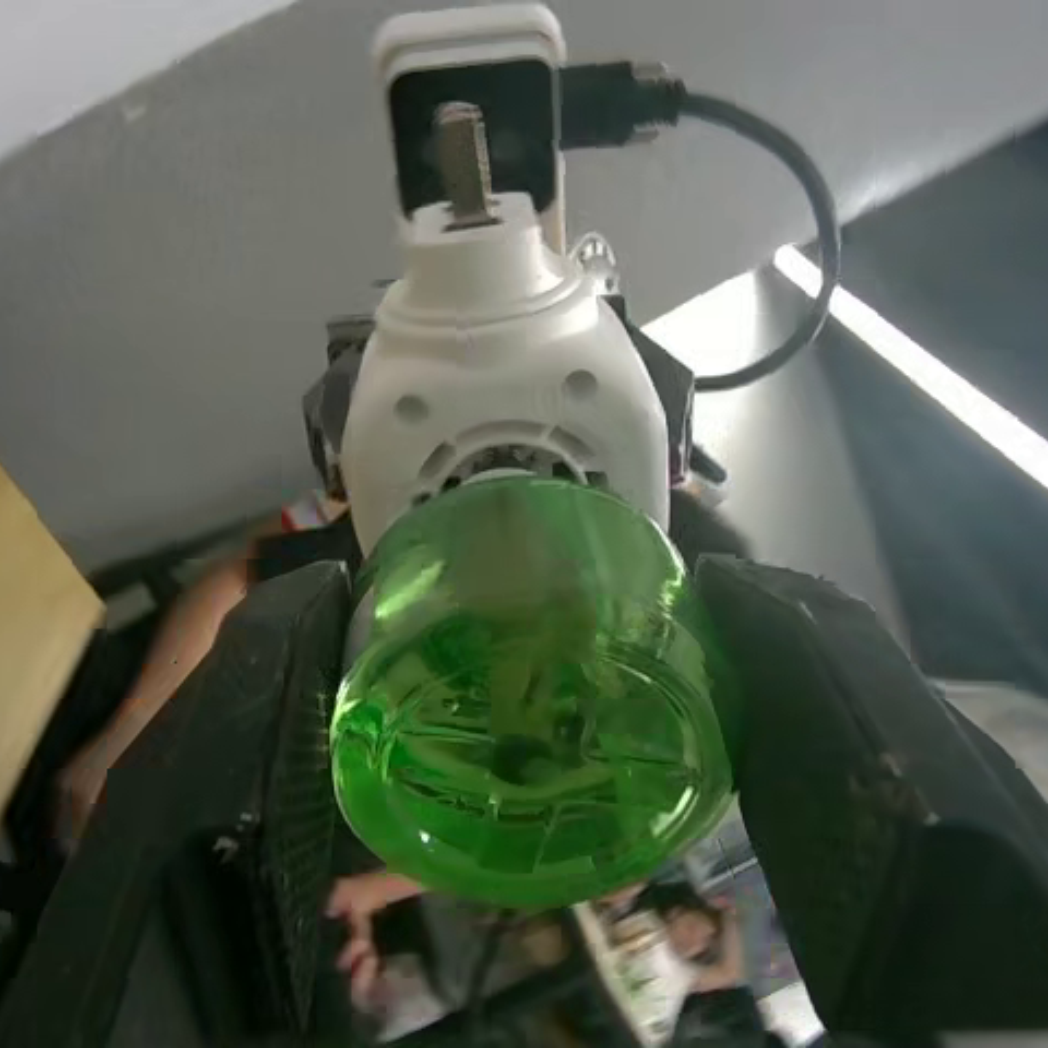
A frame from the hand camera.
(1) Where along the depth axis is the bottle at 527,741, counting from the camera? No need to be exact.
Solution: Roughly 0.08 metres
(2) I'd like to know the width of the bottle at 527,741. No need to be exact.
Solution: Roughly 0.03 metres
